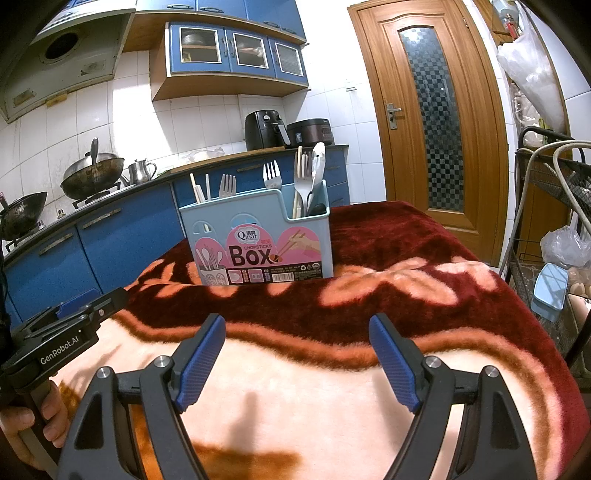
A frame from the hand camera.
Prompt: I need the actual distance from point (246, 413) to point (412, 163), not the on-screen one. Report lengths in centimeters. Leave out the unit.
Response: 154.8

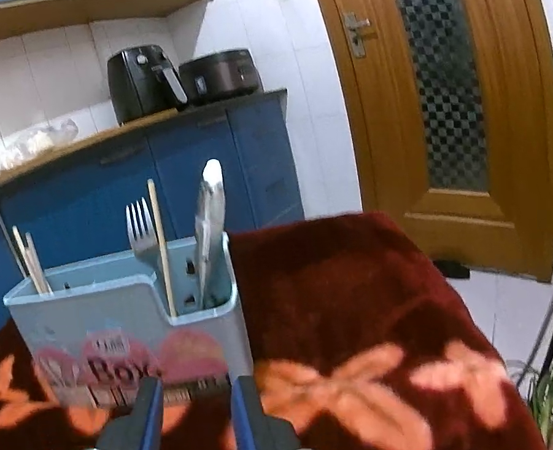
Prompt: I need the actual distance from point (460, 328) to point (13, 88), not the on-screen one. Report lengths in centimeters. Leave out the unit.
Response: 146.5

